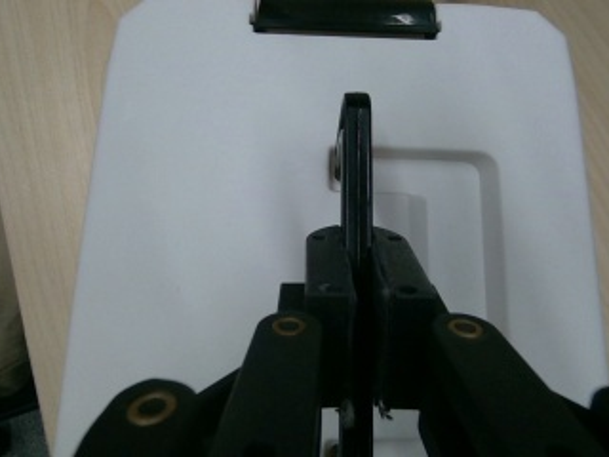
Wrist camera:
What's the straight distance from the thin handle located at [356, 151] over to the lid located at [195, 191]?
6.1 cm

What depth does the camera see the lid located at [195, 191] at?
13.6 cm

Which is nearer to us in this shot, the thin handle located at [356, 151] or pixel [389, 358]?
Pixel [389, 358]

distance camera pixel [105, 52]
22.7 cm

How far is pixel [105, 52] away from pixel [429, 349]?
23.4 cm

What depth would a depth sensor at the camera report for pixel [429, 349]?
7.2 cm

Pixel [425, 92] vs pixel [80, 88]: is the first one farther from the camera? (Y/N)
N

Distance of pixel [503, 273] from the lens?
13.5 cm

